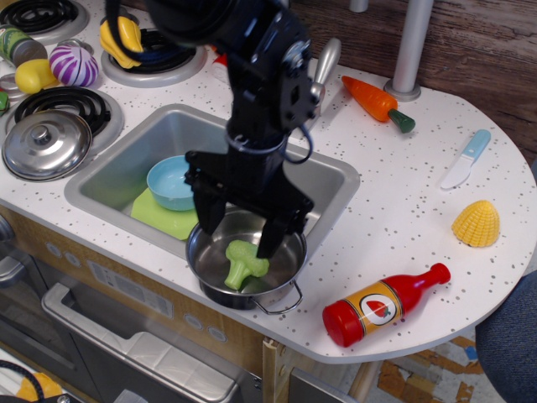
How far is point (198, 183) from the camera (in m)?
0.38
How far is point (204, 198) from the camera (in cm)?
38.1
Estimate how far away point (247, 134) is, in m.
0.33
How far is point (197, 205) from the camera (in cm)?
39.0
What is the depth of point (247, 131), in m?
0.32
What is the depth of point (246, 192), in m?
0.36
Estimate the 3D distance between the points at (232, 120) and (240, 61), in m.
0.08
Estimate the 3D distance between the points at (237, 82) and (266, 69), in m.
0.05
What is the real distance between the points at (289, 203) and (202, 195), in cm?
6.7
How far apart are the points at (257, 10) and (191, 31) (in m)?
0.04
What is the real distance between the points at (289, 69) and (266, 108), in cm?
3.2
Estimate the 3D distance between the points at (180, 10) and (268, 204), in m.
0.20
